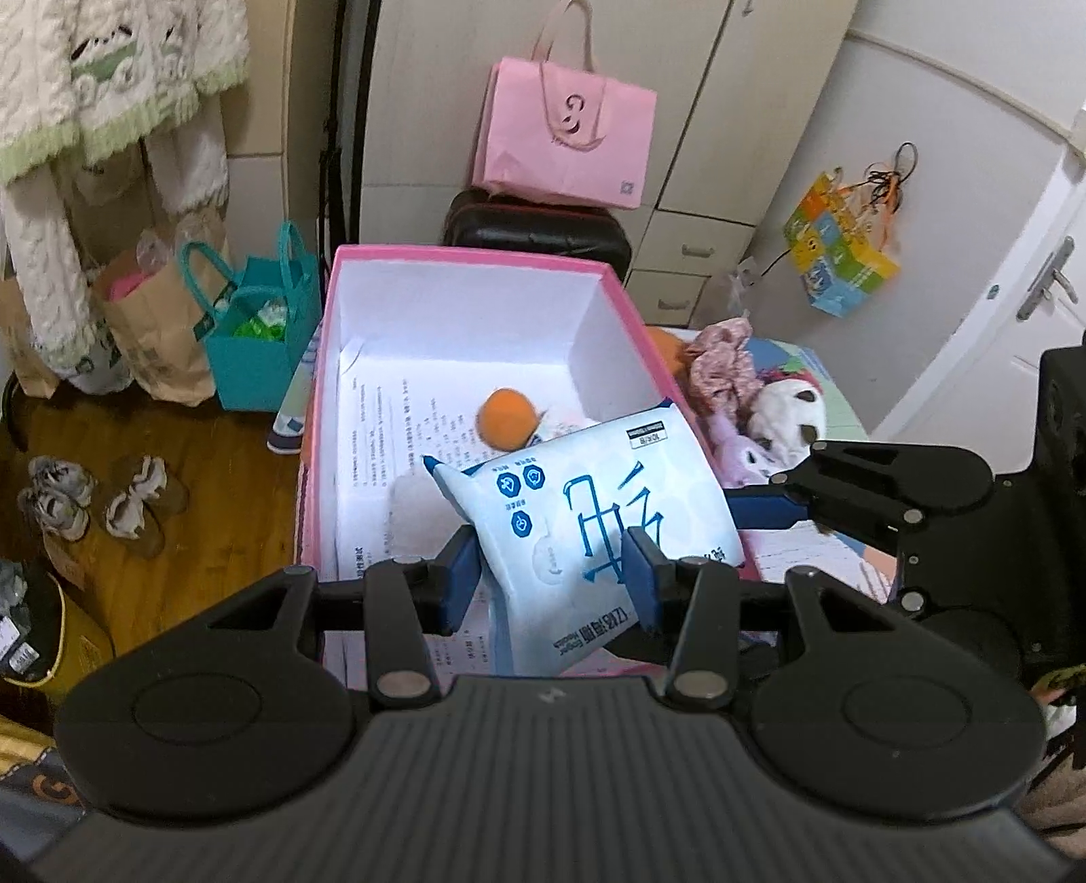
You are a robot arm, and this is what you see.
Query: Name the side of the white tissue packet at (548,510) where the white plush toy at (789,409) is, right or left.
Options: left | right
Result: right
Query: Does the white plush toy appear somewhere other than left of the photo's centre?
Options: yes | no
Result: yes
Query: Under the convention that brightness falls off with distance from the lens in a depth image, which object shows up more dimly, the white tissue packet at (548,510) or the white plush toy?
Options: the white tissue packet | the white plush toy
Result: the white plush toy
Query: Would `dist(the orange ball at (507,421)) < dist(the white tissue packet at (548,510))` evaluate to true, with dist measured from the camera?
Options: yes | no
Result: no
